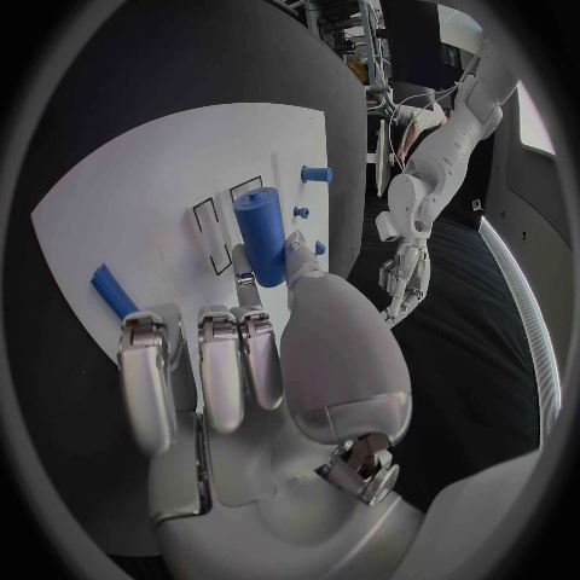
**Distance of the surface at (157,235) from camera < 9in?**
yes

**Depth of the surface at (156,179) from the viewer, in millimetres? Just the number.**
92

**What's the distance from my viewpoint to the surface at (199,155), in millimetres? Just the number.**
114

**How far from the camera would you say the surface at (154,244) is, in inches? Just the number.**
4.1

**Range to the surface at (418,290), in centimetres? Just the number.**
28.1

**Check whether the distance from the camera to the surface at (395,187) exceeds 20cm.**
yes

